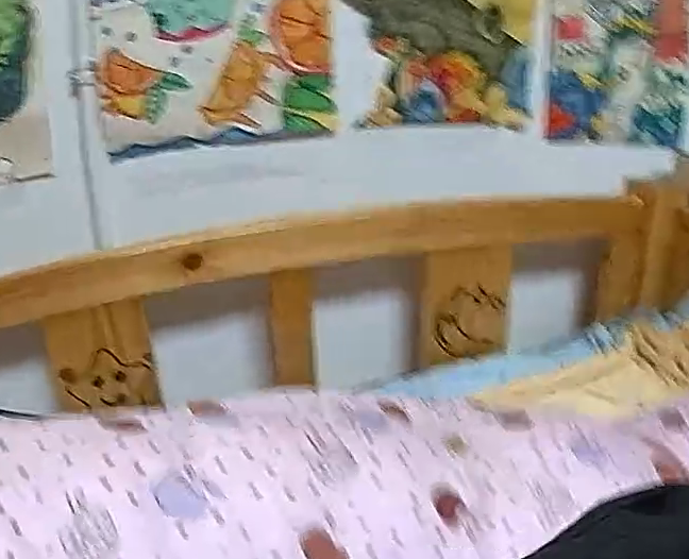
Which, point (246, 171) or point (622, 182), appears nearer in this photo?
point (246, 171)

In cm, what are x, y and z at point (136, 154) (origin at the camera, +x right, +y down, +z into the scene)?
(-23.0, -15.0, 70.7)

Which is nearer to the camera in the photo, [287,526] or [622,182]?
[287,526]

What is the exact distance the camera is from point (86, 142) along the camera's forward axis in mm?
684

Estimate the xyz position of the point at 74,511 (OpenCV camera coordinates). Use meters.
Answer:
(-0.100, 0.078, 0.213)

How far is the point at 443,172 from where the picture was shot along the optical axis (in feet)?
2.715

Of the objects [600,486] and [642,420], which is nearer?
[600,486]

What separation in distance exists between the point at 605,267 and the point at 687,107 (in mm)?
309

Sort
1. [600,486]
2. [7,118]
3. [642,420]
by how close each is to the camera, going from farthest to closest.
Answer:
1. [7,118]
2. [642,420]
3. [600,486]

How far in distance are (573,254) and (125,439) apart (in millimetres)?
771

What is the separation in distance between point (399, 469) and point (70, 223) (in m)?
0.567

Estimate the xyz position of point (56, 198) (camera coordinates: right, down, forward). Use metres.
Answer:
(-0.320, -0.109, 0.692)

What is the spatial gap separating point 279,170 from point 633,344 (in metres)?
0.490

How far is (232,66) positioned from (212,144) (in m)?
0.092

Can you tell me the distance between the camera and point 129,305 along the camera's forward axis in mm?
710

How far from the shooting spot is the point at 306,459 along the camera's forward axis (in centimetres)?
26.7

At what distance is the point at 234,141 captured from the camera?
2.424 feet

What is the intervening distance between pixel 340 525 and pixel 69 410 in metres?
0.579

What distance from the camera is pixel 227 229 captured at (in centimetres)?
73.0

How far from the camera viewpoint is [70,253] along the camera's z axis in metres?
0.715

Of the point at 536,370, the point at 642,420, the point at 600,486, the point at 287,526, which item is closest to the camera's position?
the point at 287,526

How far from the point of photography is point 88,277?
2.232 feet

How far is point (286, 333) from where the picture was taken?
79.3 centimetres
